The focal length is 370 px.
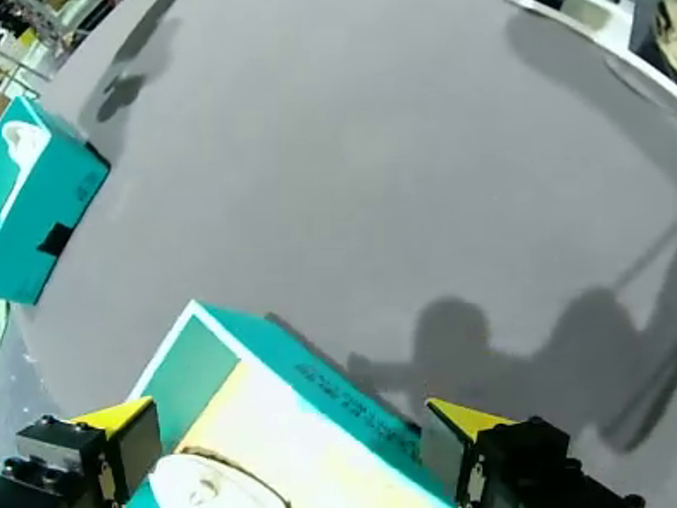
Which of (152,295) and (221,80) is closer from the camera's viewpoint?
(152,295)

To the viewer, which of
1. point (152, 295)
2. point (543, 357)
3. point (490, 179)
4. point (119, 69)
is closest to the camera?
point (543, 357)

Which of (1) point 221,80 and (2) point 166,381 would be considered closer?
(2) point 166,381

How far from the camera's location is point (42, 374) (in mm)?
452

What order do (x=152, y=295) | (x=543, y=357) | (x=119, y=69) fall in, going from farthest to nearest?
1. (x=119, y=69)
2. (x=152, y=295)
3. (x=543, y=357)

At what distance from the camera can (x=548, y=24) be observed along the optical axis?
1.368 ft

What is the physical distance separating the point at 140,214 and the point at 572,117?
0.607 meters

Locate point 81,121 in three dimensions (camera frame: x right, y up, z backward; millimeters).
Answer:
(-539, 296, -602)

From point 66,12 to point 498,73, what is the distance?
3.352 meters

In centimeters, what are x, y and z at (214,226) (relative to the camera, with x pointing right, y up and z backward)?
(-15.4, 3.6, -43.8)

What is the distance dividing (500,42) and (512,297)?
36.1cm

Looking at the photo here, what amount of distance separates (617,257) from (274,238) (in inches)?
15.59

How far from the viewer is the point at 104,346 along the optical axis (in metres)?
0.433

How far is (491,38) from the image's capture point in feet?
1.403

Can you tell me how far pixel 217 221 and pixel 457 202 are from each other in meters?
0.285

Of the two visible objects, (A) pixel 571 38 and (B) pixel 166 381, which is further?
(A) pixel 571 38

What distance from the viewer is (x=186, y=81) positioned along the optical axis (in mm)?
536

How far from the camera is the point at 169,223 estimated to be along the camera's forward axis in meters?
0.457

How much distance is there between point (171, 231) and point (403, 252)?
302mm

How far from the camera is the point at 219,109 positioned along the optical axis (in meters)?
0.494

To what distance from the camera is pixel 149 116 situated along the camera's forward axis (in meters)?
0.534

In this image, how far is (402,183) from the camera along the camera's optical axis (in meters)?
0.396

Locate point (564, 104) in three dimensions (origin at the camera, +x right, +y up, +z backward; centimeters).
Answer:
(29.4, 19.6, -37.7)
